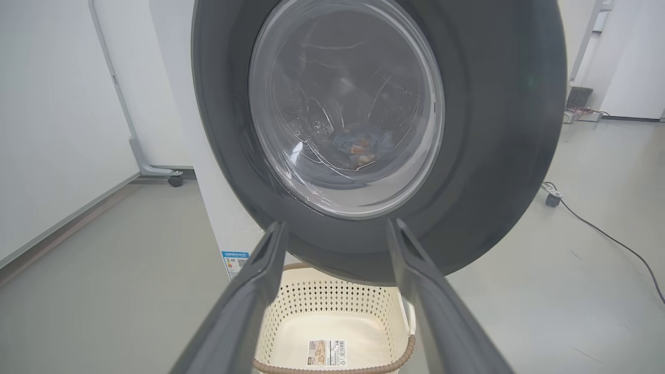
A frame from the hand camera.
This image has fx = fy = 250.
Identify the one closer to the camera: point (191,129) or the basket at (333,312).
point (191,129)

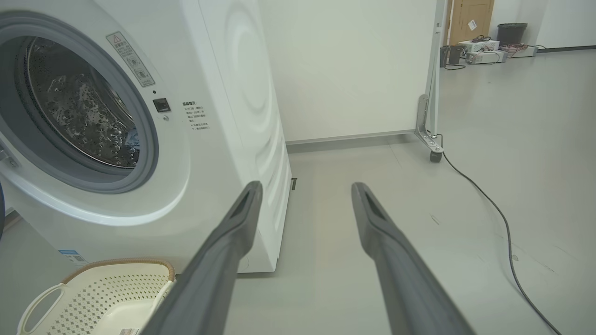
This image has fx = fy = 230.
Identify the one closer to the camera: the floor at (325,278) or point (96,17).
point (96,17)

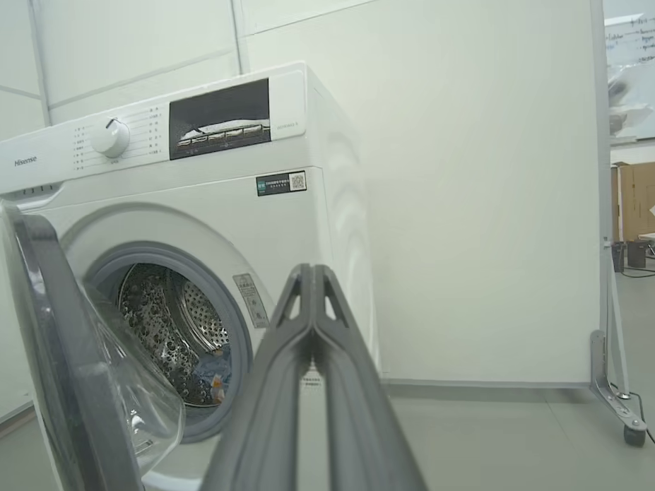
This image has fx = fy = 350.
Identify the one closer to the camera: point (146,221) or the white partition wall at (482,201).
point (146,221)

